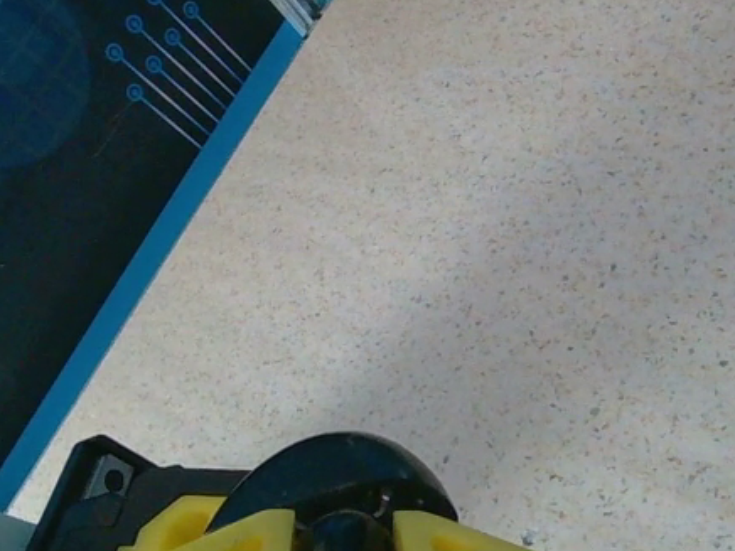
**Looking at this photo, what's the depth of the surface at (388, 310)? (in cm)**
45.3

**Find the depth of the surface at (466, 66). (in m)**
0.539

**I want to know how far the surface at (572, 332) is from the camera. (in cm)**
36.8

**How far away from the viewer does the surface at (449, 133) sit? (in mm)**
510

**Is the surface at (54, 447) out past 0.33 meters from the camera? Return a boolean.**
True

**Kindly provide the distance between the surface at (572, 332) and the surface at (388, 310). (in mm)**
130

